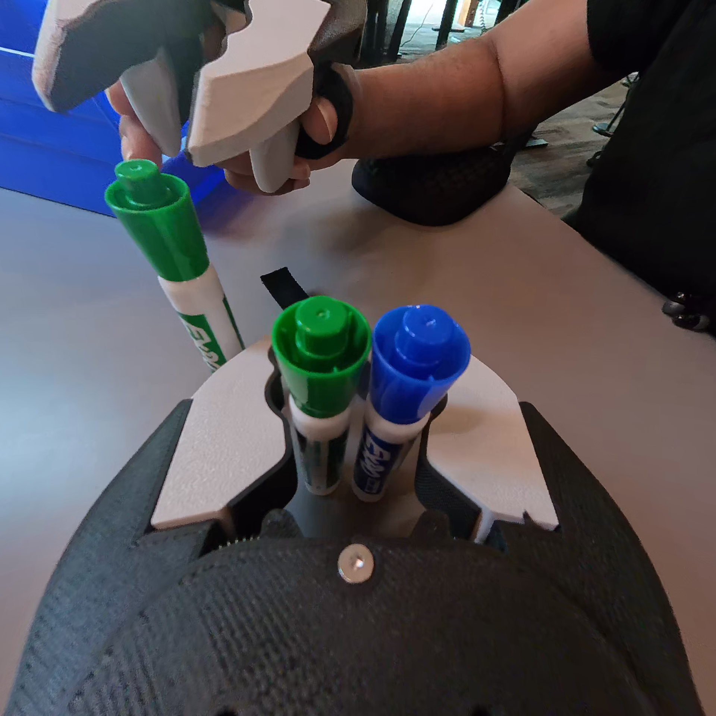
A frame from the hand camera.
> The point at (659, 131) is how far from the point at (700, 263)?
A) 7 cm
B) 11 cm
B
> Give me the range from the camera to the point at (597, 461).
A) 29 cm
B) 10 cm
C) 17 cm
C
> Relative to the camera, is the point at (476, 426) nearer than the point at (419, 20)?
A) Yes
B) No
A
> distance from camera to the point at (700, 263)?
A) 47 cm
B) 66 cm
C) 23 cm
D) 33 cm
C
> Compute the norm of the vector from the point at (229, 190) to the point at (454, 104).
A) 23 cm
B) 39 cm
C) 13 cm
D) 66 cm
A
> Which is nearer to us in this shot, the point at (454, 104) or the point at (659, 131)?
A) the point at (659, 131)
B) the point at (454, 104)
A
